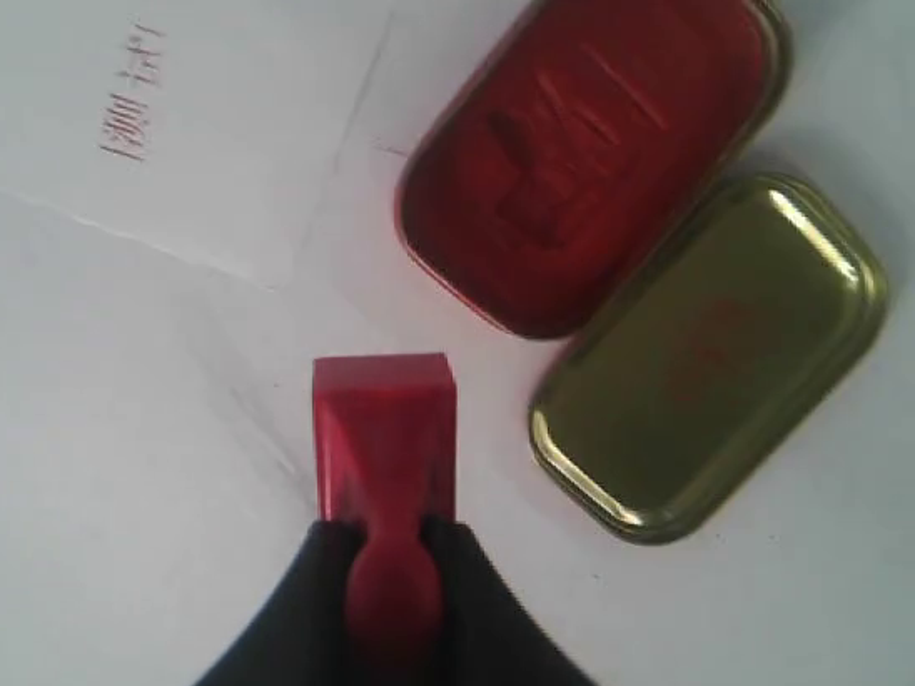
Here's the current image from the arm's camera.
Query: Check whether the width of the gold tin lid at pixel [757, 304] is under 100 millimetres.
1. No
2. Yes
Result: 2. Yes
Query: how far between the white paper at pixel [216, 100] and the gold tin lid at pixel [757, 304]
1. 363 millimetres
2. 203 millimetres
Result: 2. 203 millimetres
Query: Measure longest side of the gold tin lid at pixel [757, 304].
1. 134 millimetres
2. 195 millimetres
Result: 1. 134 millimetres
